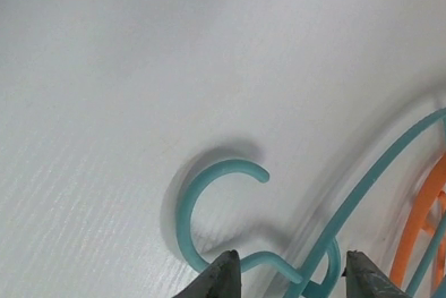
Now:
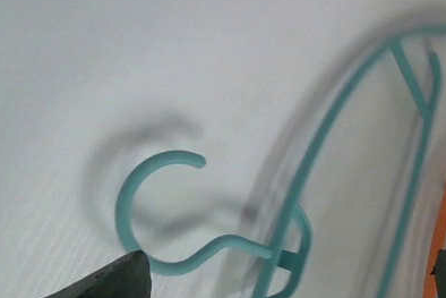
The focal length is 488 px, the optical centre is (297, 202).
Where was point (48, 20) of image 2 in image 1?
out of view
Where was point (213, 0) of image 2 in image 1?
out of view
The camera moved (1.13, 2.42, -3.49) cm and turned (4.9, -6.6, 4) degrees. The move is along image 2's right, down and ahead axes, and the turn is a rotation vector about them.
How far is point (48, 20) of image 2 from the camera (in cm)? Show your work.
Match in image 1: out of view, so can't triangulate
Estimated depth ≈ 20.0 cm
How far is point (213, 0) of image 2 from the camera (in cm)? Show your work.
Match in image 1: out of view, so can't triangulate
Estimated depth ≈ 24.4 cm
